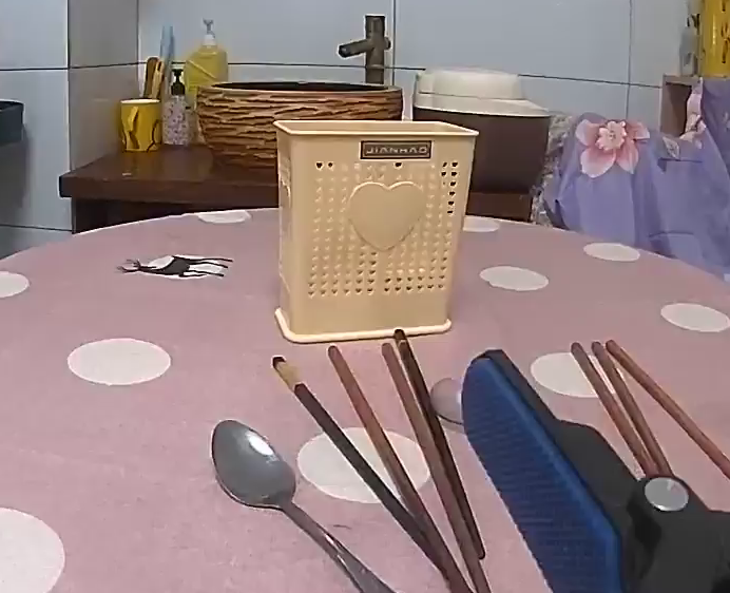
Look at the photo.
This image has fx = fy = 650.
Question: Which lies at a shorter distance from the camera: the point at (x=371, y=482) or the point at (x=8, y=232)?
Answer: The point at (x=371, y=482).

Question: I'd like the distance from the camera to the point at (x=146, y=475). [metres]
Answer: 0.315 m.

Question: Can you see whether the point at (x=668, y=30) or the point at (x=344, y=272) is farther from the camera?
Answer: The point at (x=668, y=30).

Question: Give the depth of the point at (x=630, y=0) relative to the camera. [metres]
Answer: 1.386 m.

Question: Roughly how far is the point at (x=344, y=272) from the point at (x=371, y=482) in the actual scene? [metres]
Answer: 0.186 m.

